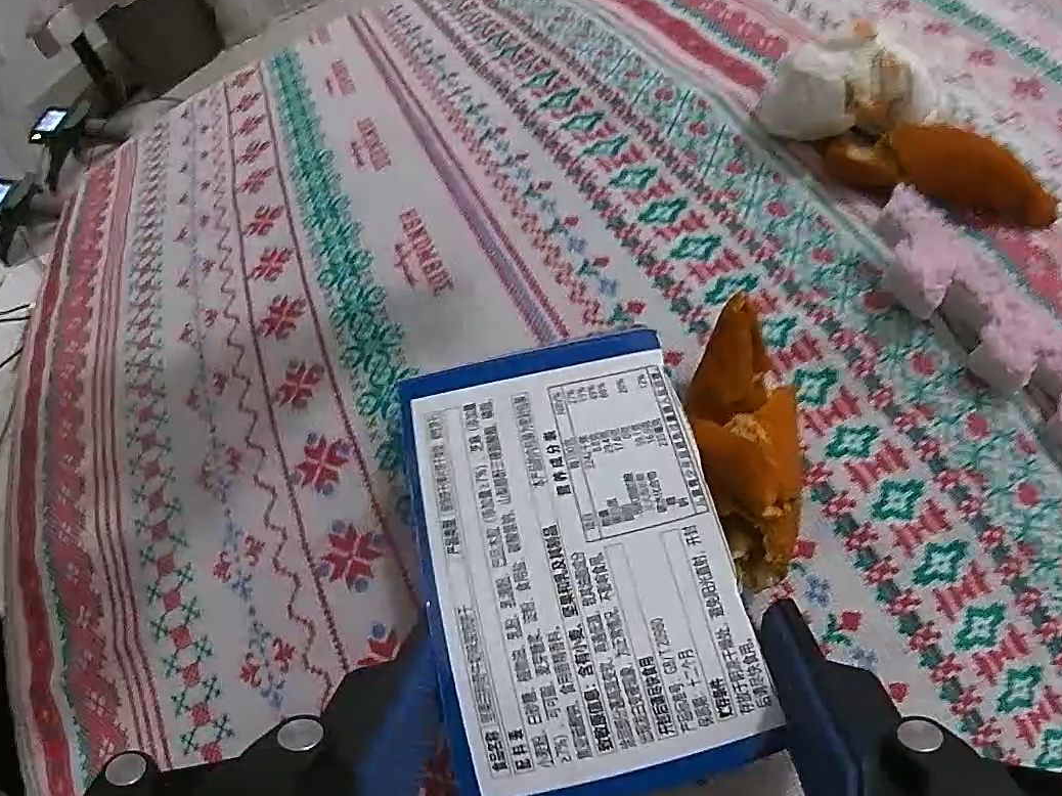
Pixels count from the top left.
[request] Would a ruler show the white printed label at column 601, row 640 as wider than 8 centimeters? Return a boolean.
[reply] false
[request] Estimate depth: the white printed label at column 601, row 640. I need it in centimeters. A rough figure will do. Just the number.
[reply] 11
